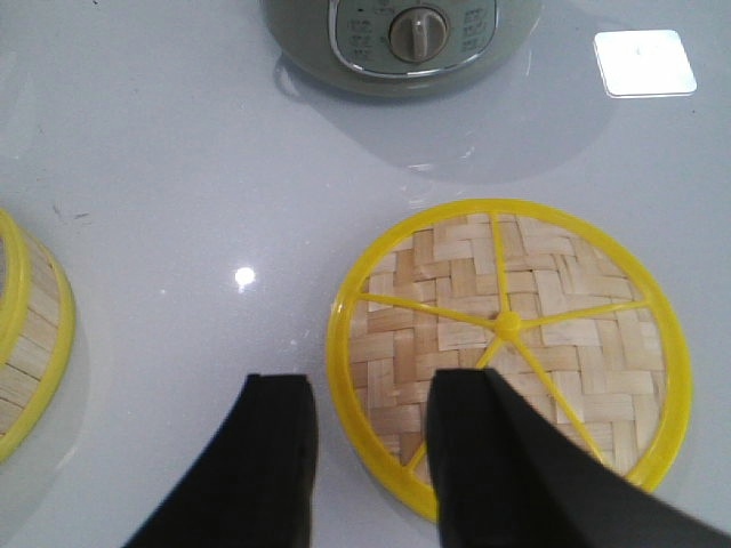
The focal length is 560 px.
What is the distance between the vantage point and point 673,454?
0.315 metres

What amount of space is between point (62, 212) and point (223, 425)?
1.362ft

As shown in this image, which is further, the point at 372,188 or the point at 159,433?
the point at 372,188

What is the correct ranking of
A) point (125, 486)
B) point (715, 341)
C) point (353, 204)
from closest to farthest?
1. point (125, 486)
2. point (715, 341)
3. point (353, 204)

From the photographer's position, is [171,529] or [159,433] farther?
[159,433]

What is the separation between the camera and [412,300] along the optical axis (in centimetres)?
35.6

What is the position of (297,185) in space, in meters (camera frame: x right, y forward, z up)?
(-0.051, 0.446, 0.060)

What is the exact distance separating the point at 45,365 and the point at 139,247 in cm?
10.6

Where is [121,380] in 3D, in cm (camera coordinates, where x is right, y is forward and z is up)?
(-15.8, 37.4, -7.9)

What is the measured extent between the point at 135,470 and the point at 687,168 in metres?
0.443

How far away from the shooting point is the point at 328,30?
41.1cm

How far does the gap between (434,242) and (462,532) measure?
12.48 inches

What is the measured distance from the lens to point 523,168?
0.443 meters

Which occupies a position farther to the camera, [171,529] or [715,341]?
[715,341]

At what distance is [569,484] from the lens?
73 mm

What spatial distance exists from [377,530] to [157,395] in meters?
0.163

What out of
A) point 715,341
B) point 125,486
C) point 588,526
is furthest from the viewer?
point 715,341

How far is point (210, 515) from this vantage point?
72 millimetres

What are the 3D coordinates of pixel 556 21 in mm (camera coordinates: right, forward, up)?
(180, 524, 221)

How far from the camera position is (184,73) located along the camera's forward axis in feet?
1.695

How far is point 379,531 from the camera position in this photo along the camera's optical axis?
0.324m

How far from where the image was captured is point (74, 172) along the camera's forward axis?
1.524 ft

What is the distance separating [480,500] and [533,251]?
12.23 inches
